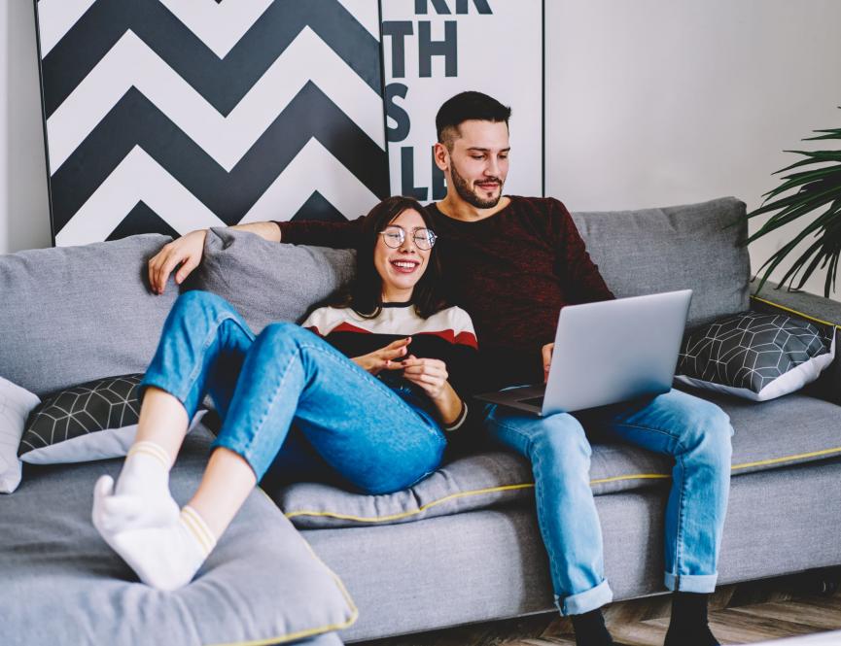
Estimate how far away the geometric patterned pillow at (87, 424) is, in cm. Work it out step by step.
Edge pixels: (23, 429), (139, 414)
Real span ≈ 24.7 cm
Span in the image = sqrt((139 - 23)^2 + (429 - 414)^2) = 117 px
Focal length ≈ 820 px
Depth = focal length * real span / span in the image = 820 * 24.7 / 117 = 173.1 cm
